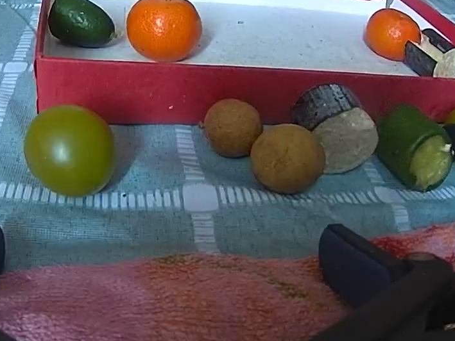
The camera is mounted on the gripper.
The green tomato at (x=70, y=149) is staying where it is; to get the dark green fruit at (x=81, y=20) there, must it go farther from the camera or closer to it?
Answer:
closer
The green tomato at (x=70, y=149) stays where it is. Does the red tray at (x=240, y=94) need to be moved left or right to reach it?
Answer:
left
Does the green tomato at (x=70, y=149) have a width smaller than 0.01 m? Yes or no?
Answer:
No.
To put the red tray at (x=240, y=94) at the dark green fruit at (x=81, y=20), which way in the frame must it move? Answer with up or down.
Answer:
up
